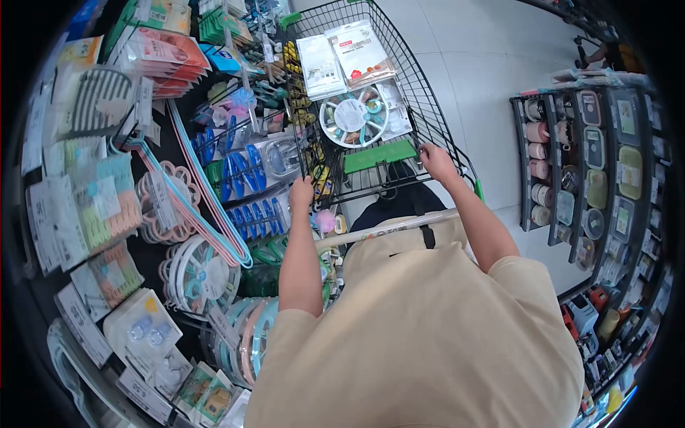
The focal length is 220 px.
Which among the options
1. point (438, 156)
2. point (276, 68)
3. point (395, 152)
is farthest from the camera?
point (276, 68)

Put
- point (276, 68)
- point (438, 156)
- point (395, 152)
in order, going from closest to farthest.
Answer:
point (438, 156)
point (395, 152)
point (276, 68)

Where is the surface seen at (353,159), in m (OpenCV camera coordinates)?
(0.038, -0.235, 0.825)

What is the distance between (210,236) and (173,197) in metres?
0.16

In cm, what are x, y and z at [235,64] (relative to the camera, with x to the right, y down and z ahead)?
(-38.2, -54.6, 55.5)

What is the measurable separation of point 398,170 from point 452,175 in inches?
33.75

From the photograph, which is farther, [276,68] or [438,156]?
[276,68]

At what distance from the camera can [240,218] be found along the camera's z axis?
0.78 meters

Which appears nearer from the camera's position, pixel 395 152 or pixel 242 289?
pixel 395 152

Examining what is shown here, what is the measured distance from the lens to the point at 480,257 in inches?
13.62

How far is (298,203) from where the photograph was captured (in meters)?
0.56

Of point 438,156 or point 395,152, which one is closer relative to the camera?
point 438,156

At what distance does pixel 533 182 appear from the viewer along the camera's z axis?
3.805ft

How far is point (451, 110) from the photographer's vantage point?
1202 millimetres

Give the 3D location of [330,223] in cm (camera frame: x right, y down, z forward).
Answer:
(-7.3, 2.2, 120.8)

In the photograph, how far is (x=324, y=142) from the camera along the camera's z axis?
1016 mm

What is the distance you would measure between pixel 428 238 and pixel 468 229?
9.1cm

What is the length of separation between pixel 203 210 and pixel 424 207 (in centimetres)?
68.7

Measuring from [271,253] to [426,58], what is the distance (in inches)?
59.77

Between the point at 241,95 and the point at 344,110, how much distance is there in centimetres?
43.6

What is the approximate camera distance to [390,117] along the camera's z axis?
0.84 m

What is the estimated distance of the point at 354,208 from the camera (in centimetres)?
151.7

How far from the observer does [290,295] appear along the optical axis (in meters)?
0.39
